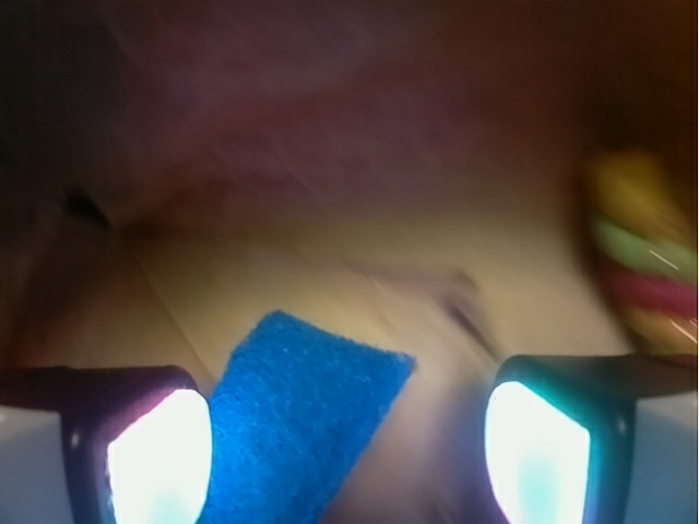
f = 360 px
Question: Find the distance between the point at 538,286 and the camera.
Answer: approximately 8.8 cm

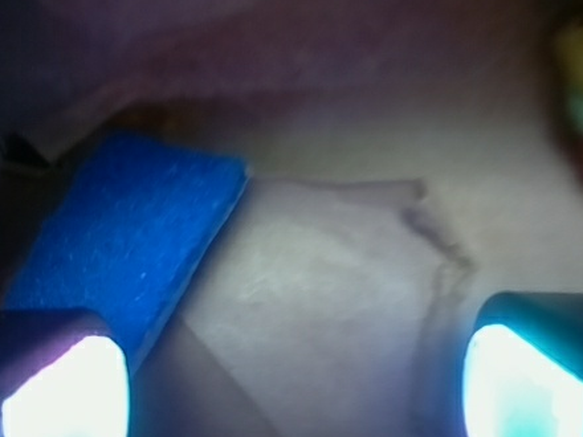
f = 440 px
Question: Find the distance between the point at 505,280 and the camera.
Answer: approximately 9.4 cm

